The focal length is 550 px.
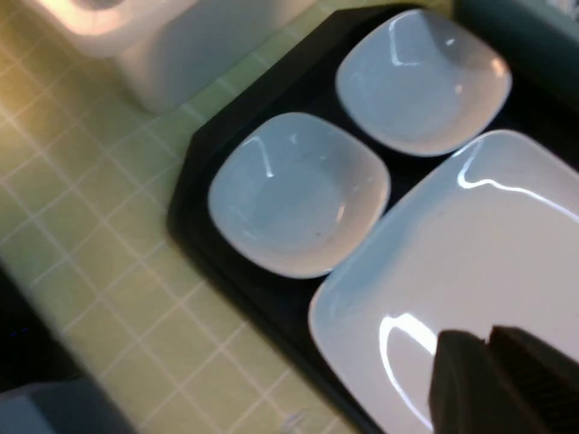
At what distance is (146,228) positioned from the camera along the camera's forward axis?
1.417 ft

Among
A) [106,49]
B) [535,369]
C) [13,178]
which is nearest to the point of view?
[535,369]

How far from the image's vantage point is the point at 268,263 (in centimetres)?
39.5

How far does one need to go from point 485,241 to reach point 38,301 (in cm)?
34.1

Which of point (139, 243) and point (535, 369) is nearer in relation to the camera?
point (535, 369)

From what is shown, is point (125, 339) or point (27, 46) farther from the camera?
point (27, 46)

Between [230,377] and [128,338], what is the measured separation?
0.083 metres

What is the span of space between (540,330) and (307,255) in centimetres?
16.5

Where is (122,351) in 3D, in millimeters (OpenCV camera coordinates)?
(-122, 98, 397)

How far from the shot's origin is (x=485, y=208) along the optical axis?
40.5 centimetres

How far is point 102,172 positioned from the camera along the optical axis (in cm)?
45.7

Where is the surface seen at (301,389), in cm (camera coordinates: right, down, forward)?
(0.8, 11.9, 37.5)

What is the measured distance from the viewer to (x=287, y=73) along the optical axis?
45.8cm

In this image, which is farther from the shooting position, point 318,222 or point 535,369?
point 318,222

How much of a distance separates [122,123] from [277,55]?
0.484 ft

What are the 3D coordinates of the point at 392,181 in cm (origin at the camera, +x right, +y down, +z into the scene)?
(8.0, -2.7, 42.6)

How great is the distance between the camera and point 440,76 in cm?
44.5

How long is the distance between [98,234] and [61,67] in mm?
176

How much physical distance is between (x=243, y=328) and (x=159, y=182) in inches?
5.57

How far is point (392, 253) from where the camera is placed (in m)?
0.400

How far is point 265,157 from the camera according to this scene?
43.4 cm

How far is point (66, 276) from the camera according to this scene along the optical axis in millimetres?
427

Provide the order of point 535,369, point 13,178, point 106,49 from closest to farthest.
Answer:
point 535,369 → point 106,49 → point 13,178
